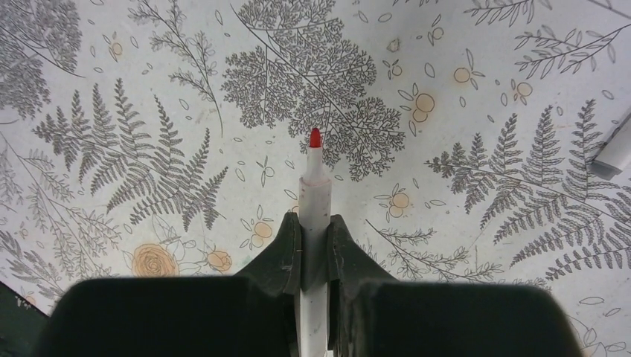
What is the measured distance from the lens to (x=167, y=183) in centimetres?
23.0

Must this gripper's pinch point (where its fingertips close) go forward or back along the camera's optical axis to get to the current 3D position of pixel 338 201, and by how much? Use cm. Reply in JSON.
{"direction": "forward", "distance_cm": 5.9}

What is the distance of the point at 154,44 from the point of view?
20.8cm

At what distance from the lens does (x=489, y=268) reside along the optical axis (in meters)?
0.200

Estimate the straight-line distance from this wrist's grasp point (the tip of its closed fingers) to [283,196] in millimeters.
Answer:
70

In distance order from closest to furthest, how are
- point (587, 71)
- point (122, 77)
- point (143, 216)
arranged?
1. point (587, 71)
2. point (122, 77)
3. point (143, 216)

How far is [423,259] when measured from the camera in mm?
206

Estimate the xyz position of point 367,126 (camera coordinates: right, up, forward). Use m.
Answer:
(0.030, 0.033, 0.194)

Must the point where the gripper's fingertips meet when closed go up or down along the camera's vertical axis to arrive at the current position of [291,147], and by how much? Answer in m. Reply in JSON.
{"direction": "up", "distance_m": 0.040}

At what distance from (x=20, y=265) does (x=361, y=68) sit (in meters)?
0.328

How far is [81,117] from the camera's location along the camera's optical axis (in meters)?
0.231

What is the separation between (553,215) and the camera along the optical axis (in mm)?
186

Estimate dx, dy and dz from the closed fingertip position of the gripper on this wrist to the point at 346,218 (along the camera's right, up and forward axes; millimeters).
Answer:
(19, -5, 61)

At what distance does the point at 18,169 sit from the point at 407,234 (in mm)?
302

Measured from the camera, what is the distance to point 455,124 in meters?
0.185

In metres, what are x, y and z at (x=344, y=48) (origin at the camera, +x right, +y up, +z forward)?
(0.015, 0.078, 0.187)

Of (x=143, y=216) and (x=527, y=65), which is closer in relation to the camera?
(x=527, y=65)

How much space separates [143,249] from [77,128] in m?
0.102

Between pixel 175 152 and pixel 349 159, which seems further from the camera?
pixel 175 152

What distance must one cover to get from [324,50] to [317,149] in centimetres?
8.8

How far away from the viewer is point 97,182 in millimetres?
241

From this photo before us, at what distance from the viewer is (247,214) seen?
0.223 meters

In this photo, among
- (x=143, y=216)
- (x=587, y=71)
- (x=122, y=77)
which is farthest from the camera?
(x=143, y=216)

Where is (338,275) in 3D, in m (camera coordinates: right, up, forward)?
(0.005, -0.023, 0.080)

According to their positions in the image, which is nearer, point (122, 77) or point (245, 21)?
point (245, 21)

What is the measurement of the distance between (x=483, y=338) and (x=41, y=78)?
308mm

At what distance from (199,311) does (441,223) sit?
0.189 metres
